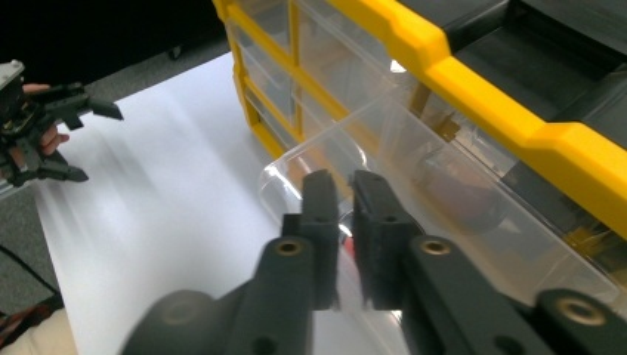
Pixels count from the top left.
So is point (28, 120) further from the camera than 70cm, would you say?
Nope

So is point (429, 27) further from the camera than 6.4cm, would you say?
Yep

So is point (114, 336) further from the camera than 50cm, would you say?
Nope

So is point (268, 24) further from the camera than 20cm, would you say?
Yep

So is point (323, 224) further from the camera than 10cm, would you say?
Nope

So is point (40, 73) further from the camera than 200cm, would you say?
Nope

